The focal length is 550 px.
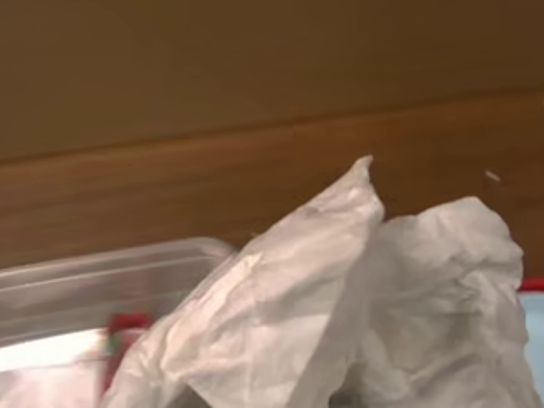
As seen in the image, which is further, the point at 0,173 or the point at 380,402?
the point at 0,173

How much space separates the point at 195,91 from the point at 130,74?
0.144 ft

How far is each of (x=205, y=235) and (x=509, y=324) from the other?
0.277 m

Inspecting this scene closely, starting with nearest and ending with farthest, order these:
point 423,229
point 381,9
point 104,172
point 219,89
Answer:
point 423,229, point 381,9, point 219,89, point 104,172

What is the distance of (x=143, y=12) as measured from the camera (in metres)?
0.299

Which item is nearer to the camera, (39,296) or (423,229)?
(423,229)

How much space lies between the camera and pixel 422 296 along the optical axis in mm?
116

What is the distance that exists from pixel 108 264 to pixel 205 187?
0.085 meters

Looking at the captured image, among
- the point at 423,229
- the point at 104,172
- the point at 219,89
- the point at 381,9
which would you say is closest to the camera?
the point at 423,229

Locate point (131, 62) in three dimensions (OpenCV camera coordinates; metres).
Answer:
(-0.083, -0.084, 0.333)

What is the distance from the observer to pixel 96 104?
36.2 centimetres

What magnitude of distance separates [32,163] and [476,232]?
36.8 centimetres

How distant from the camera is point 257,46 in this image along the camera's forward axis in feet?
1.092

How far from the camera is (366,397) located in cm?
11.6

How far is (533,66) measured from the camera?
1.263 feet

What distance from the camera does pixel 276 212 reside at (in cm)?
38.1

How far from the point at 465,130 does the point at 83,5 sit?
0.876ft

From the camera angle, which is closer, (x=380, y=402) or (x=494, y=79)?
(x=380, y=402)

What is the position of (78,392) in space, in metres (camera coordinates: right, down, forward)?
(-0.109, 0.106, 0.305)

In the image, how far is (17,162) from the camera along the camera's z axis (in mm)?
408

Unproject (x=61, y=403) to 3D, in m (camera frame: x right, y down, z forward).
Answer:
(-0.118, 0.112, 0.304)

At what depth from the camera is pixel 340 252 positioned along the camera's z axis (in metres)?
0.100

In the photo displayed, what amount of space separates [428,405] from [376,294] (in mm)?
28
